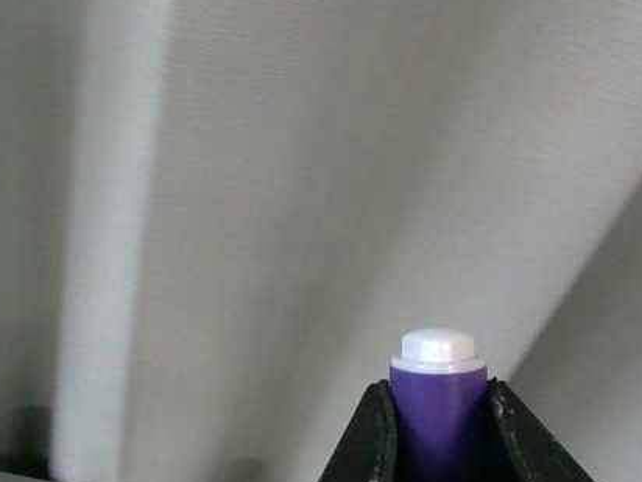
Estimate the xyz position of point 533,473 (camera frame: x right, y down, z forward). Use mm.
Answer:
(26, 28, 72)

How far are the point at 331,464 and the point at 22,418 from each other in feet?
1.281

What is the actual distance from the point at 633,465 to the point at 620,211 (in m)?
0.185

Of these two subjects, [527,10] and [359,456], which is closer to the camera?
[359,456]

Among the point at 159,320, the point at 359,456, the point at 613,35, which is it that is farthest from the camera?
the point at 159,320

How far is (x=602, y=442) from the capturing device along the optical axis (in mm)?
350

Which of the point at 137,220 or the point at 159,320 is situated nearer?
the point at 137,220

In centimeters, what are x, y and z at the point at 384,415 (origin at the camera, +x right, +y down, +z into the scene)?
(0.9, 2.5, 8.6)

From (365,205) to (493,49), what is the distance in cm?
9.0

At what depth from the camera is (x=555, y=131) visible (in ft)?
0.760

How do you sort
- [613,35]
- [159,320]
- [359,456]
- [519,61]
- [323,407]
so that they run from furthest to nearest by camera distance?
[323,407]
[159,320]
[519,61]
[613,35]
[359,456]

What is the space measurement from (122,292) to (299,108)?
11.5 cm

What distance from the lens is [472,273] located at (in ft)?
0.895

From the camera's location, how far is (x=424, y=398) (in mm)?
87

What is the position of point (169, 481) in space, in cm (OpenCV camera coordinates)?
(-9.3, 14.7, 38.2)

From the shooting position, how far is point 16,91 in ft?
0.924

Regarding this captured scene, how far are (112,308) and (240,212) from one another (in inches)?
3.10

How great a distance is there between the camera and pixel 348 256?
0.307m

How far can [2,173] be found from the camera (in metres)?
0.304

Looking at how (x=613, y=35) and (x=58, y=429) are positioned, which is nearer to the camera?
(x=613, y=35)

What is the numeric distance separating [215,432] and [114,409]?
0.064 metres

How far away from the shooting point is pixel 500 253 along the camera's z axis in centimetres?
26.3

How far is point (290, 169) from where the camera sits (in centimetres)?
25.9
